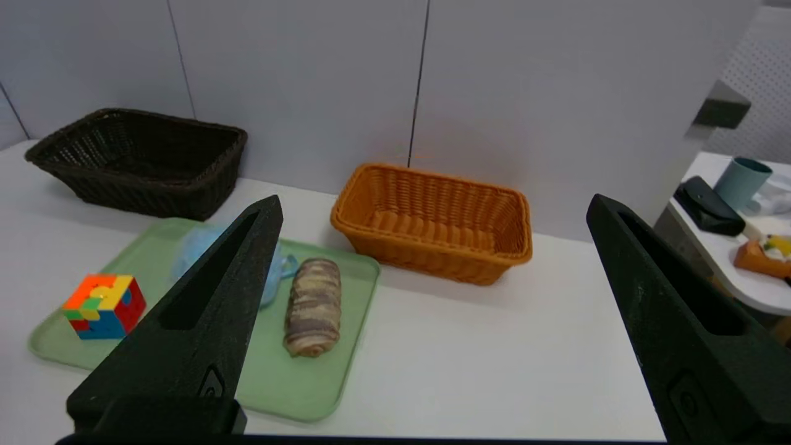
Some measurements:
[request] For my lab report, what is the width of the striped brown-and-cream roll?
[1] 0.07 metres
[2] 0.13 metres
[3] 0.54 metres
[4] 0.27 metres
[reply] [1] 0.07 metres
